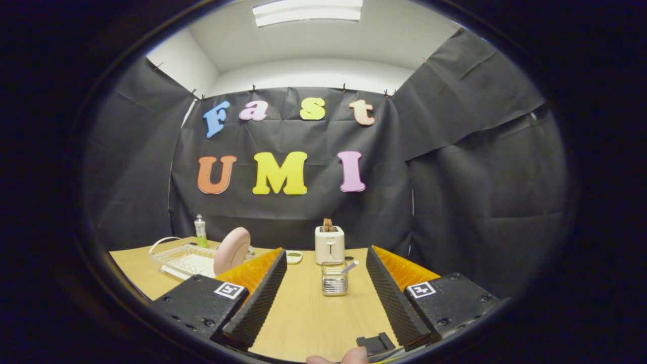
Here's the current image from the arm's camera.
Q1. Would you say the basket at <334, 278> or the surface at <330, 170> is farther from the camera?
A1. The surface at <330, 170>

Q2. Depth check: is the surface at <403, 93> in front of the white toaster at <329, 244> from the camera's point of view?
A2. Nope

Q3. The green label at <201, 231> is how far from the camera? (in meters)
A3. About 0.602 m

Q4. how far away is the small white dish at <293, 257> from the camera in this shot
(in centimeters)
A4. About 66.0 cm

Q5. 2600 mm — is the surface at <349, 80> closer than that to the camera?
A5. Yep

